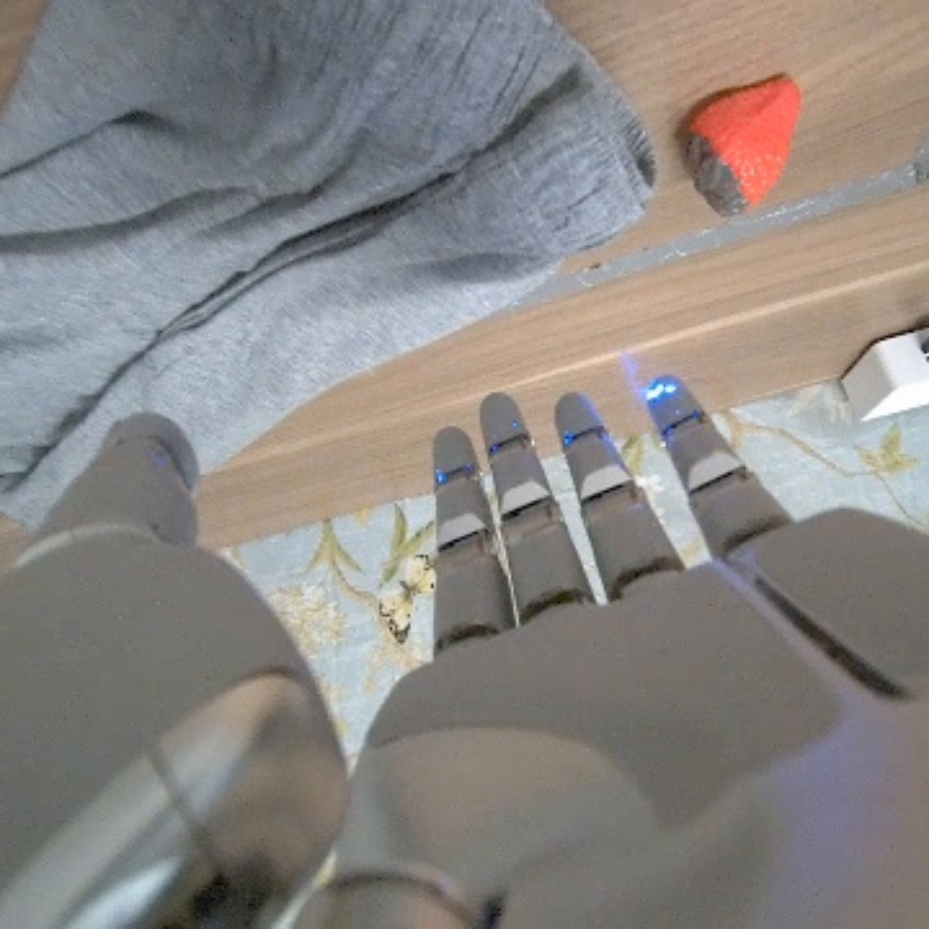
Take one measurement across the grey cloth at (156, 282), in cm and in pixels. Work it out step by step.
Physical size ≈ 19.3 cm
Edge pixels: (31, 52), (244, 444)
Apparent size = sqrt((244 - 31)^2 + (444 - 52)^2) = 446 px
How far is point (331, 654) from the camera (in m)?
0.574
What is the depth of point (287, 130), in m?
0.197
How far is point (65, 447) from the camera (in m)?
0.354
